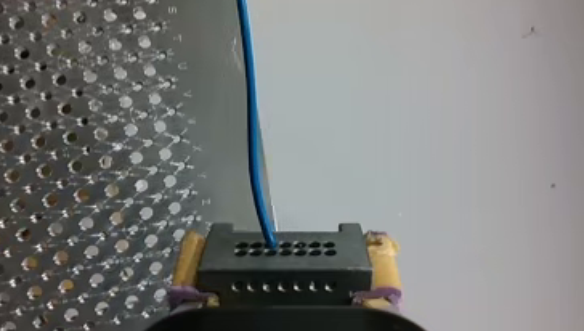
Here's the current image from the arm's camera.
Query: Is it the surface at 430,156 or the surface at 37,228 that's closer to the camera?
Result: the surface at 37,228
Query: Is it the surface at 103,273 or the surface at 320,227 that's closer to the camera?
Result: the surface at 103,273
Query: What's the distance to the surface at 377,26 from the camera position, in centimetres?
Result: 40.4 cm
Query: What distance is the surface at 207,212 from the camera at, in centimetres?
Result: 35.4 cm
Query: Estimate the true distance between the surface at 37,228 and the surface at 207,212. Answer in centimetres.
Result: 11.4 cm
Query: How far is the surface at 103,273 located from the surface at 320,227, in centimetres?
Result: 16.6 cm
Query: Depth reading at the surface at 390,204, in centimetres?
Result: 40.5 cm
